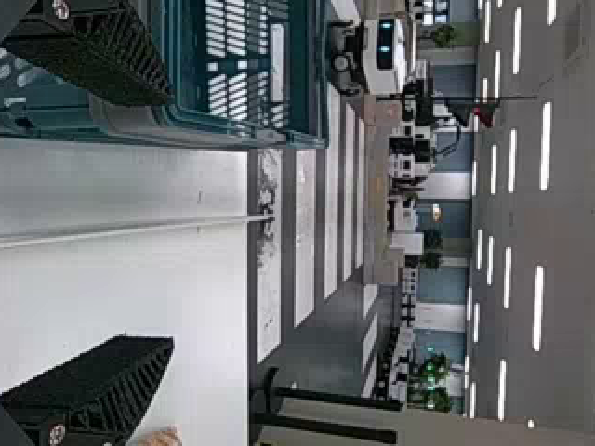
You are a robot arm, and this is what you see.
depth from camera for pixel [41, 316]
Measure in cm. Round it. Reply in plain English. Seen from the camera, pixel [41, 316] lies at a depth of 32 cm.
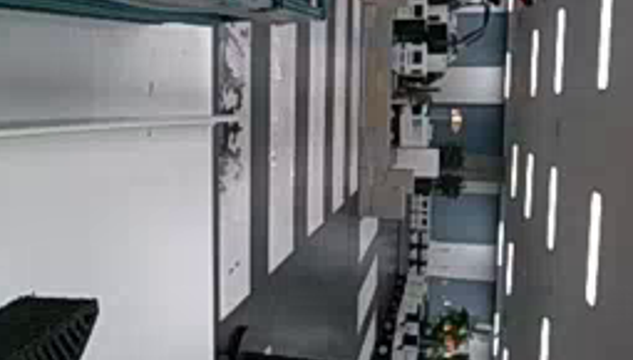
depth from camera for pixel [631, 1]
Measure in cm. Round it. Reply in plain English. Seen from the camera, pixel [631, 1] lies at a depth of 507 cm.
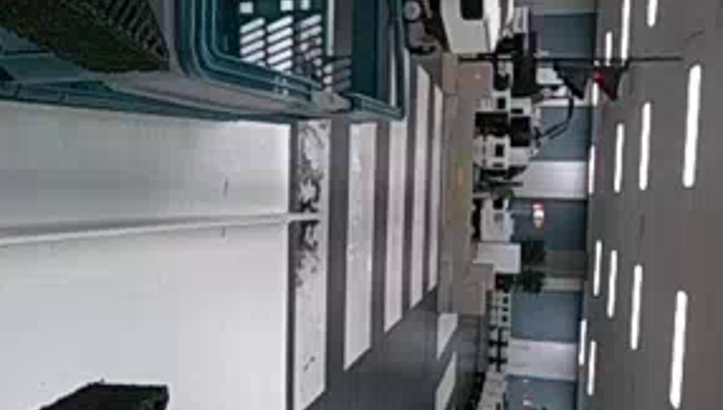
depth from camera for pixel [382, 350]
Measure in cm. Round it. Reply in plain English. Seen from the camera, pixel [382, 350] lies at a depth of 409 cm.
